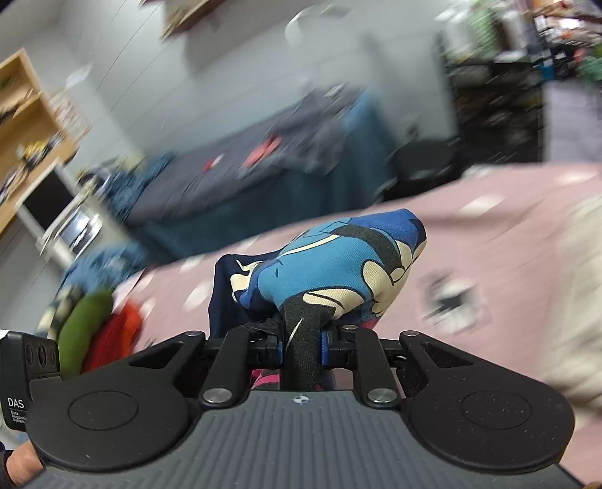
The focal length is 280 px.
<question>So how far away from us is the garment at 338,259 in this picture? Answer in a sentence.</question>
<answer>The image puts the garment at 338,259 at a depth of 11.9cm.</answer>
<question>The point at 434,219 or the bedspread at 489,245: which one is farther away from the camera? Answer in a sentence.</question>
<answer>Given the point at 434,219 and the bedspread at 489,245, the farther one from the lens is the point at 434,219.</answer>
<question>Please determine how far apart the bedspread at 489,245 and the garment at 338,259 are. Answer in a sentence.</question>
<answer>In the real scene, the bedspread at 489,245 and the garment at 338,259 are separated by 31.1cm, point to point.</answer>
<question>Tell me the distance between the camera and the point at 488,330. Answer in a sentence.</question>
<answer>The scene depth at the point at 488,330 is 26.1cm.</answer>
